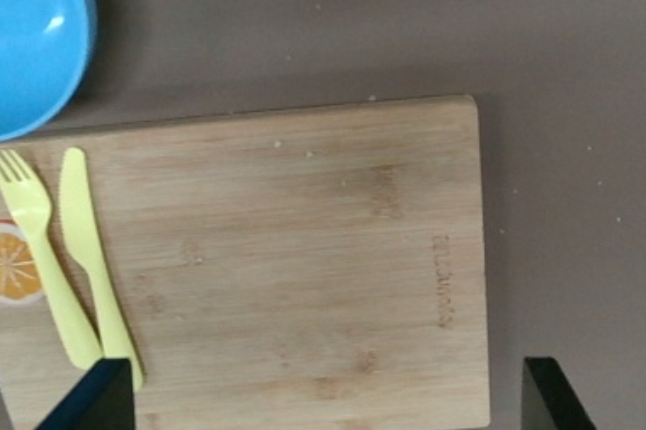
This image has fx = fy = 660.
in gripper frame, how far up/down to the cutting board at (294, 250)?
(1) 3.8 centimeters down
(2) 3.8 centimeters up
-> (1)
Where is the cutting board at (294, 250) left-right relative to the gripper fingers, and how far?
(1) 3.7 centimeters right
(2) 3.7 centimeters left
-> (2)
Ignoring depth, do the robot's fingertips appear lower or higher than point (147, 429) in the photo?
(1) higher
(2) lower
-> (1)
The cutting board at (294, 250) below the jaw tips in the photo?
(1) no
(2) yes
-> (1)
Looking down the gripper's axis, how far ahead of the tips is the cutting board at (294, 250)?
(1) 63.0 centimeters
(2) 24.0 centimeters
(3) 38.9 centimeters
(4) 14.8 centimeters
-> (2)
